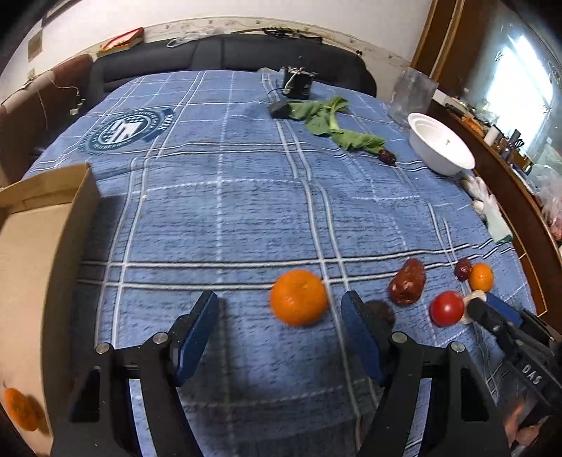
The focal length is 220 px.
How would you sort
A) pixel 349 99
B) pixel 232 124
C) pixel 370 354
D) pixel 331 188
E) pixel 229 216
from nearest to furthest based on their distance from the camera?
1. pixel 370 354
2. pixel 229 216
3. pixel 331 188
4. pixel 232 124
5. pixel 349 99

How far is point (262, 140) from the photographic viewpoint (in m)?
0.231

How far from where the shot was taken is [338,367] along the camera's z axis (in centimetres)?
10.9

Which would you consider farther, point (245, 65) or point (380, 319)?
point (245, 65)

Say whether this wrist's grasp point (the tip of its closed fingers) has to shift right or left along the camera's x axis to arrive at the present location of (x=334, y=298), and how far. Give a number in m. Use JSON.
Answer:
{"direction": "right", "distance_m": 0.036}

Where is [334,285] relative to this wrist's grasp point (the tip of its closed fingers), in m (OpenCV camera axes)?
(0.038, -0.001, 0.012)

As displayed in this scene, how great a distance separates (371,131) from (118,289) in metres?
0.400

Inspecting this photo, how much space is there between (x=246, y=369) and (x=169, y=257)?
0.086m

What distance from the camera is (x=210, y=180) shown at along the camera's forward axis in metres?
0.163

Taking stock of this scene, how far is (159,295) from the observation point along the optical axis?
11.6 centimetres

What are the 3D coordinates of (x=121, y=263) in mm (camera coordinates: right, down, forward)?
(-110, 19, 120)

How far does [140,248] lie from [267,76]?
0.505 m

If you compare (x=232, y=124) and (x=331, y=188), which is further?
(x=232, y=124)

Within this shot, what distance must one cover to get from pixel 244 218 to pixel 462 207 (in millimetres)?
318

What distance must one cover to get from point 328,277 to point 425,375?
0.311ft

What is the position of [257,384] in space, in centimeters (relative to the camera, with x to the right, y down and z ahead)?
(-1.2, 8.0, 9.7)

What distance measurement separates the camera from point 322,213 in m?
0.174

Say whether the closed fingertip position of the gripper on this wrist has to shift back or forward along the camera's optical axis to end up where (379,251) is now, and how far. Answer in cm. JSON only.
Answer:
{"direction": "forward", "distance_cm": 3.5}

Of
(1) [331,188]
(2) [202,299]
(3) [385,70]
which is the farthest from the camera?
(3) [385,70]

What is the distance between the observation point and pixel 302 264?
147 millimetres

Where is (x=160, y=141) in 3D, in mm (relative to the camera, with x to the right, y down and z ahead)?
(-140, -111, 207)

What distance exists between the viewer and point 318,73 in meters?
0.917

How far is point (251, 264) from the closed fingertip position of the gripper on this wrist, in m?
0.027

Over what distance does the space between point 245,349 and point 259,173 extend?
147mm

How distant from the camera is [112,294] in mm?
107

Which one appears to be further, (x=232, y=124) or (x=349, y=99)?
(x=349, y=99)

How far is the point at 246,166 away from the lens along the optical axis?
198 mm
